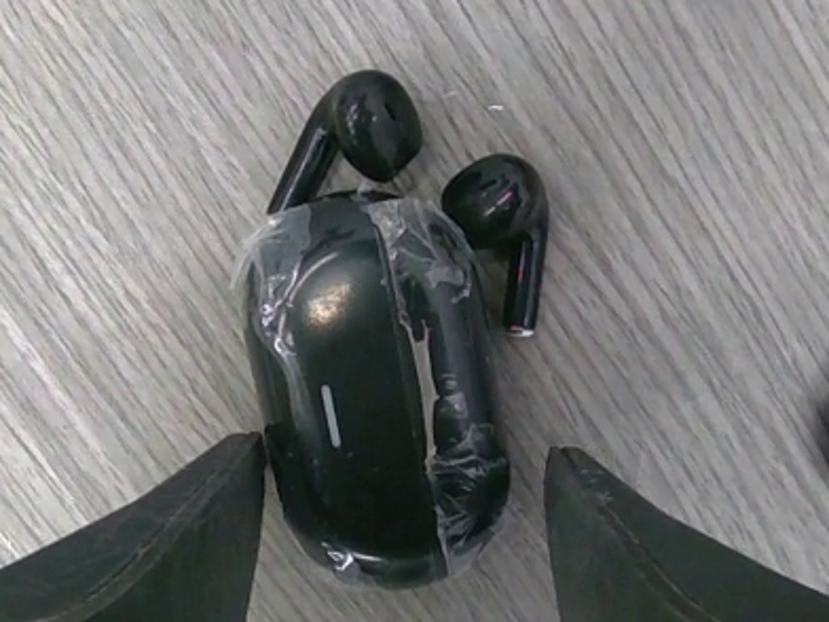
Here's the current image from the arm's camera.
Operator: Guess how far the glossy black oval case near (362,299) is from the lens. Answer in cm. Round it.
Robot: 12 centimeters
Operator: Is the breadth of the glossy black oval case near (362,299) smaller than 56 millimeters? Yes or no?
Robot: Yes
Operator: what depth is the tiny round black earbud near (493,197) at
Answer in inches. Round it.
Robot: 5 inches
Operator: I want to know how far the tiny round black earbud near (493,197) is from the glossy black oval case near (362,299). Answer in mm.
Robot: 30 millimeters
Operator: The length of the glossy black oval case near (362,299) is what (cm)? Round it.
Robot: 6 centimeters
